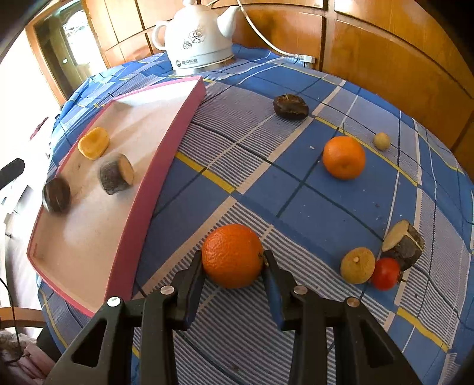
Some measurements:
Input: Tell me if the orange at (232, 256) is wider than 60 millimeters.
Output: no
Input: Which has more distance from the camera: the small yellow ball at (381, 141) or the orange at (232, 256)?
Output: the small yellow ball
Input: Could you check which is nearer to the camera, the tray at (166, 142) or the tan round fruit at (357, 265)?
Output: the tan round fruit
